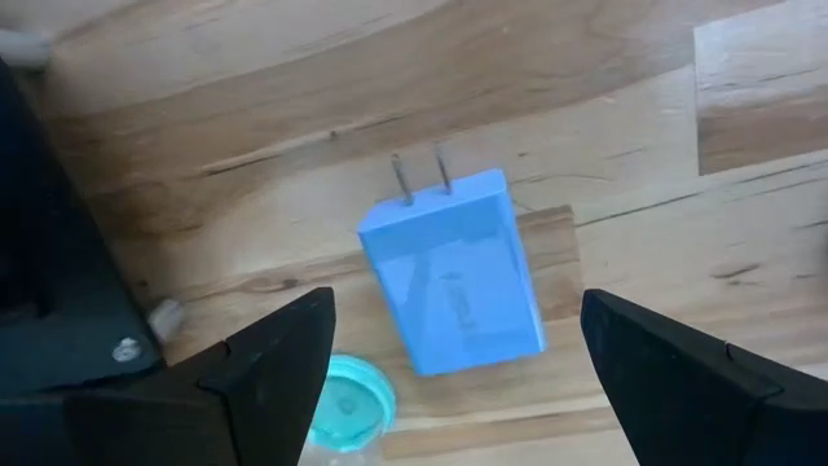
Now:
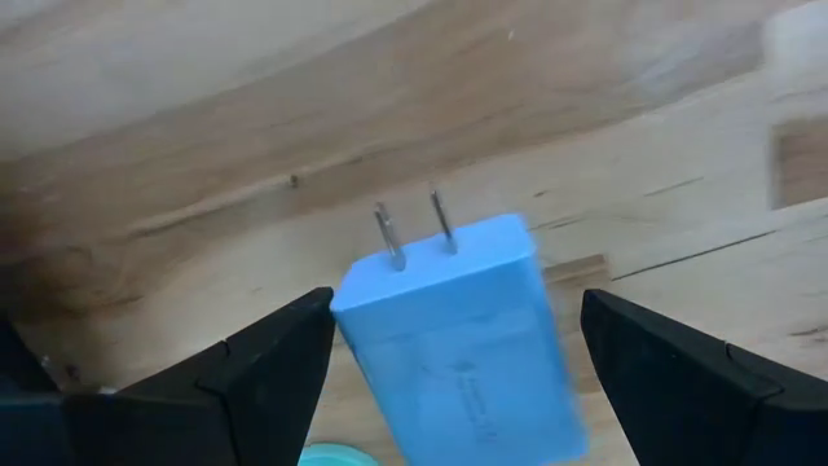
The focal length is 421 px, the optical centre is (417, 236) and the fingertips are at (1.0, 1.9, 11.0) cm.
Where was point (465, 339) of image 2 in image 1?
[456, 255]
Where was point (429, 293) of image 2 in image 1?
[431, 218]
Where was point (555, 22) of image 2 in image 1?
[540, 21]
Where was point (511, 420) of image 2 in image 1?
[487, 321]
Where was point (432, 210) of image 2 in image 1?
[436, 165]
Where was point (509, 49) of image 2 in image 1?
[501, 42]
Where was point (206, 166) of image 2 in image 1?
[265, 121]
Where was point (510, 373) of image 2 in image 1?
[487, 284]
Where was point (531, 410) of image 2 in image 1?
[501, 314]
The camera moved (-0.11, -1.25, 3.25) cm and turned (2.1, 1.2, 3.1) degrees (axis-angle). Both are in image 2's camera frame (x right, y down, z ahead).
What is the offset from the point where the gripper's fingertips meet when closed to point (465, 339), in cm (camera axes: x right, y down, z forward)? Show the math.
In image 1: (456, 255)
Lens distortion: small
Without the rotation = (456, 255) rotated by (-2.1, -1.2, -3.1) degrees = (449, 269)
Shift in y = 269 - 339 = -70 px
Pixels from centre = 269 - 236 = 33 px
Depth = (focal length × move down - pixels from centre × move ahead) / shift = (421 × (-1.25) - 33 × 3.25) / (-70) = (-526.25 - 107.25) / (-70) = -633.5 / (-70) = 9.1 cm
Right of the camera = (x - centre x) × depth / focal length = (465 - 417) × 9.1 / 421 = 1.0 cm
Down from the camera = (y - centre y) × depth / focal length = (339 - 236) × 9.1 / 421 = 2.2 cm
Offset = (right, down, depth) - fingertips = (1.0, 2.2, 9.1) - (1.0, 1.9, 11.0) = (0.0, 0.3, -1.9) cm
Between the fingers? yes
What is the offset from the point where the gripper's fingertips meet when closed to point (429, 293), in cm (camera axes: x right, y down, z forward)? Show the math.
In image 1: (431, 218)
Lens distortion: small
Without the rotation = (431, 218) rotated by (-2.1, -1.2, -3.1) degrees = (422, 233)
Shift in y = 233 - 293 = -60 px
Pixels from centre = 233 - 236 = -3 px
Depth = (focal length × move down - pixels from centre × move ahead) / shift = (421 × (-1.25) - (-3) × 3.25) / (-60) = (-526.25 - (-9.75)) / (-60) = -516.5 / (-60) = 8.6 cm
Right of the camera = (x - centre x) × depth / focal length = (429 - 417) × 8.6 / 421 = 0.2 cm
Down from the camera = (y - centre y) × depth / focal length = (293 - 236) × 8.6 / 421 = 1.2 cm
Offset = (right, down, depth) - fingertips = (0.2, 1.2, 8.6) - (1.0, 1.9, 11.0) = (-0.8, -0.7, -2.4) cm
Between the fingers? maybe
